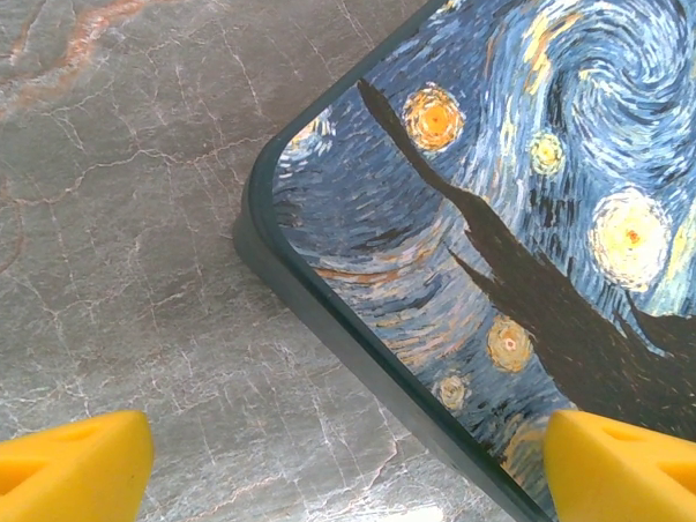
Prompt: Compute the norm of the vector from the box @ (495, 218) to the spot at pixel (278, 449). Roughly is fine.
Response: 11 centimetres

Prompt: Distance of the spot at pixel (457, 437) from the lens? Roughly is fine.
Response: 9 centimetres

Prompt: How far does the camera sit from the spot at pixel (278, 449)? Roughly is fine.
Response: 15 centimetres

Prompt: distance from camera to the spot at pixel (112, 461)? Roughly is fine.
Response: 8 centimetres

Prompt: which one closer to camera, the spot at pixel (628, 83) or the spot at pixel (291, 31)?
Response: the spot at pixel (628, 83)

